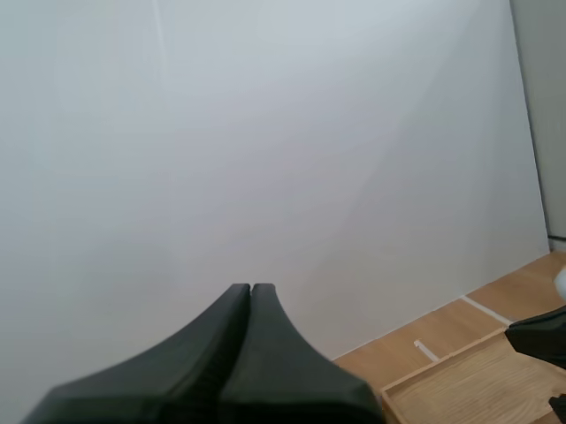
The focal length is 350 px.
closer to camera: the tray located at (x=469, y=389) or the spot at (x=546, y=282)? tray located at (x=469, y=389)
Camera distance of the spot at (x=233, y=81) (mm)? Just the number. 584
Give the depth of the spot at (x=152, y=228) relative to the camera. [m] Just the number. 0.593
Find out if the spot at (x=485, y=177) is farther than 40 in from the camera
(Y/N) N
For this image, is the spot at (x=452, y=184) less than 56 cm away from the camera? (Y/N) N
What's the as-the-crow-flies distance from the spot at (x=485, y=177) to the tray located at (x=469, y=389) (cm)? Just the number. 42.6
